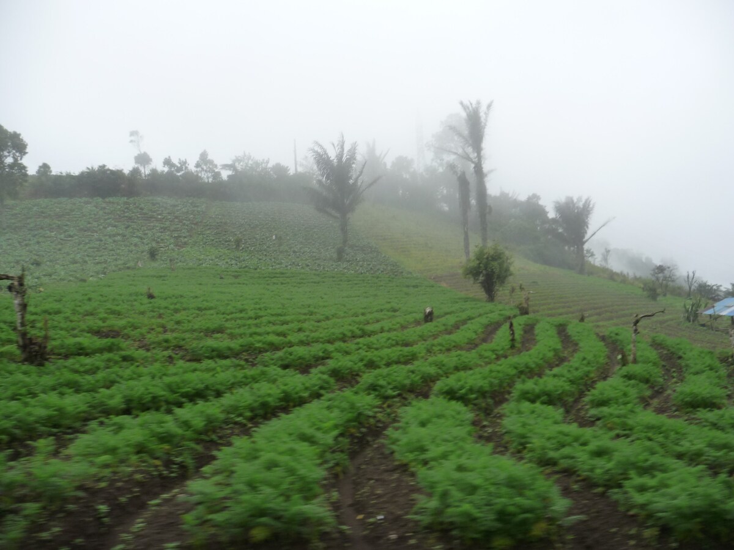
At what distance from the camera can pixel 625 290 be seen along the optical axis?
1852 inches

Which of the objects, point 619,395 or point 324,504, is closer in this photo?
point 324,504

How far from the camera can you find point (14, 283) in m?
10.9

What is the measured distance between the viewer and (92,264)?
3350 cm

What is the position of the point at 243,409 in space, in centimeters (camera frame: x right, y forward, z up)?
(-228, 870, -247)

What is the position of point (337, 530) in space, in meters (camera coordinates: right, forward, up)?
(-0.31, 4.89, -2.65)

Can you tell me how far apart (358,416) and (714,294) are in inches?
2132

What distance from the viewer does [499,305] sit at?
31.5 m

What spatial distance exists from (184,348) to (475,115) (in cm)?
4019

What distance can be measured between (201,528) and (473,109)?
4756 cm

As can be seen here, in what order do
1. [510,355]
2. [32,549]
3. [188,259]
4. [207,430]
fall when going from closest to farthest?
[32,549]
[207,430]
[510,355]
[188,259]

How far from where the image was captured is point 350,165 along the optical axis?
47.5 meters

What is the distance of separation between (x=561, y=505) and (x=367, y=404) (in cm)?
479

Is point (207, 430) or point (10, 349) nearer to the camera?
point (207, 430)

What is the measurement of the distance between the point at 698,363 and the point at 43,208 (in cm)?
5356

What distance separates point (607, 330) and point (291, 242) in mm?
32110

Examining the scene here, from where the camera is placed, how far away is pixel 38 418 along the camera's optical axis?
718 centimetres

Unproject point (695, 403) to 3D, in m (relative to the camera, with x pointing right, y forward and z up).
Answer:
(7.39, 10.64, -2.90)

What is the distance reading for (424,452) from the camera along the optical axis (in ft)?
22.5

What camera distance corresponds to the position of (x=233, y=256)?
40.7 m

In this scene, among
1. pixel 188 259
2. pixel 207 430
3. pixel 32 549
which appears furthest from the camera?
pixel 188 259

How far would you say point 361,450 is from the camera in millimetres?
8047

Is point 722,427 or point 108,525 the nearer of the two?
point 108,525
